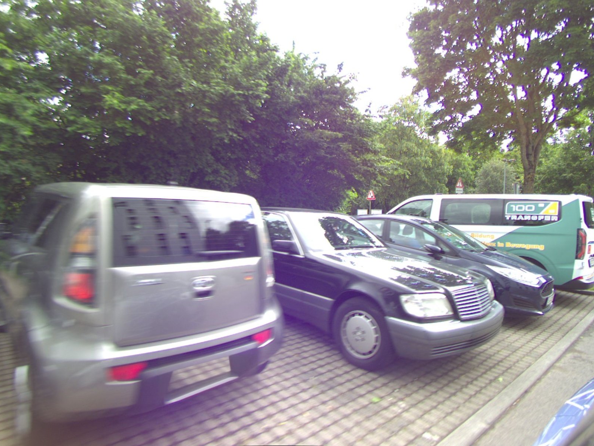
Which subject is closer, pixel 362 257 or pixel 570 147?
pixel 362 257

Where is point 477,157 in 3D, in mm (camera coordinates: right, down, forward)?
(26912, -9420, 56056)

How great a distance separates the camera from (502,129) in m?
15.3

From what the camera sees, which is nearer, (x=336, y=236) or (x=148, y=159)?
(x=336, y=236)

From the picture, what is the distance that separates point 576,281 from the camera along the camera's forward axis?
652 cm

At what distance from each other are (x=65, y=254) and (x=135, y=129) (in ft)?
23.2

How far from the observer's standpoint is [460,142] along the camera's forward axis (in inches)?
565

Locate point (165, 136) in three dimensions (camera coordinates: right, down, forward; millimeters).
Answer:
(-3462, -2173, 9518)

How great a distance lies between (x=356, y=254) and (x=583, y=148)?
101 feet

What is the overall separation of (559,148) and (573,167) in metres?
4.40

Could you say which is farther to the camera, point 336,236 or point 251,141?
point 251,141

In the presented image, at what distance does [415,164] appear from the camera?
43454 mm

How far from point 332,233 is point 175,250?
11.8 ft

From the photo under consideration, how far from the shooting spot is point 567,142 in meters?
27.4

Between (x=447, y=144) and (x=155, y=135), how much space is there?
1065 cm

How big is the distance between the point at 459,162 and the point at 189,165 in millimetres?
50200

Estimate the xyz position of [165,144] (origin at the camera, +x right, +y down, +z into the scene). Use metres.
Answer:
(-3.41, -1.97, 9.43)

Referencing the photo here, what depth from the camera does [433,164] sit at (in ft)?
150

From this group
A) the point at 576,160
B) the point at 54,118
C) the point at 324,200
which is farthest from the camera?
the point at 576,160

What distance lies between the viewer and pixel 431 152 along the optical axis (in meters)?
44.2

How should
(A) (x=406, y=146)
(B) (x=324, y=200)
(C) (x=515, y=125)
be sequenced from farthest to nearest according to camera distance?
(A) (x=406, y=146) → (B) (x=324, y=200) → (C) (x=515, y=125)

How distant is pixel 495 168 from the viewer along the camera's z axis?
4353 cm

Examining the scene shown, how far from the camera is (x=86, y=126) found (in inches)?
308
